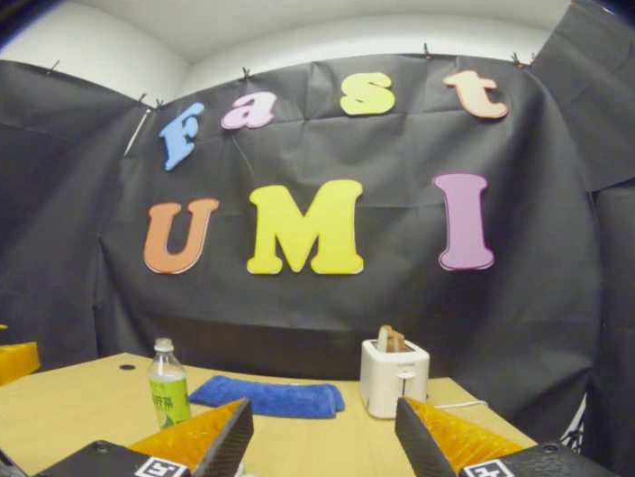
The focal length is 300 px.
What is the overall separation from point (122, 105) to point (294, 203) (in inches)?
47.84

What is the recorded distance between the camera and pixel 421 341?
0.739 m

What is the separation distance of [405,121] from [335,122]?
0.236 meters

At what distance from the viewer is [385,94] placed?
0.961m

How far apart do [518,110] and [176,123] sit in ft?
4.531

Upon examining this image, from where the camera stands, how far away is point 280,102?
108.1 cm

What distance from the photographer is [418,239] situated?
77.6cm

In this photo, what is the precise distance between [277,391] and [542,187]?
0.984 meters

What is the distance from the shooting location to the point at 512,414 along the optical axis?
1.837 feet

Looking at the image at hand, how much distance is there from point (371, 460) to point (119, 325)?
1.118 m

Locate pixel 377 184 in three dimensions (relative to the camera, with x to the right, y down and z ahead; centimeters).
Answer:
(17.7, -18.8, 86.3)

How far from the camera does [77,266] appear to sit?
0.937 metres

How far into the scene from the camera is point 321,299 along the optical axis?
2.692 feet

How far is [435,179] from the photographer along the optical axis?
80.1 centimetres

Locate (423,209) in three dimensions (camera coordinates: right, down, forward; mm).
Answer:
(293, -101, 792)

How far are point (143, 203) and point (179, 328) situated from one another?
619 mm

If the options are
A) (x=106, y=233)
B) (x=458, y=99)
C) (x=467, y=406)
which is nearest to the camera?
(x=467, y=406)

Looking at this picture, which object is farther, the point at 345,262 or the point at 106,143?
the point at 106,143

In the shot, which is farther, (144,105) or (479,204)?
(144,105)

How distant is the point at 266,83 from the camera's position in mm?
1145

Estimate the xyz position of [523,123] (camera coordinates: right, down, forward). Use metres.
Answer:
(0.644, -0.467, 0.725)

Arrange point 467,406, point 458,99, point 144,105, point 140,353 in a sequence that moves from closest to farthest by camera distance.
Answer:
1. point 467,406
2. point 458,99
3. point 140,353
4. point 144,105
